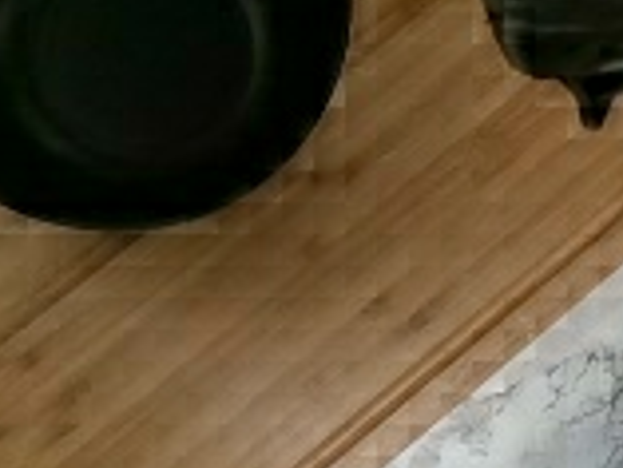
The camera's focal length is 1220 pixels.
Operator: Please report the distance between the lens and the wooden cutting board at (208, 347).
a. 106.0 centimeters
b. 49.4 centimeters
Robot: b. 49.4 centimeters
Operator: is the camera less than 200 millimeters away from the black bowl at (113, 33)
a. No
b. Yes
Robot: a. No
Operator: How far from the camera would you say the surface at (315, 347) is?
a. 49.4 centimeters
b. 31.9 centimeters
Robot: a. 49.4 centimeters
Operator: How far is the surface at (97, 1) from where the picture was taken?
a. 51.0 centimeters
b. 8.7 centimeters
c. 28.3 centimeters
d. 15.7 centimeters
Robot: a. 51.0 centimeters
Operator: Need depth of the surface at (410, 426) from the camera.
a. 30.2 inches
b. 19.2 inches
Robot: b. 19.2 inches
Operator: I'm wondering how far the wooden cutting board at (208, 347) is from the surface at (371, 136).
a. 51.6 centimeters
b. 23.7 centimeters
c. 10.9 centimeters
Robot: c. 10.9 centimeters
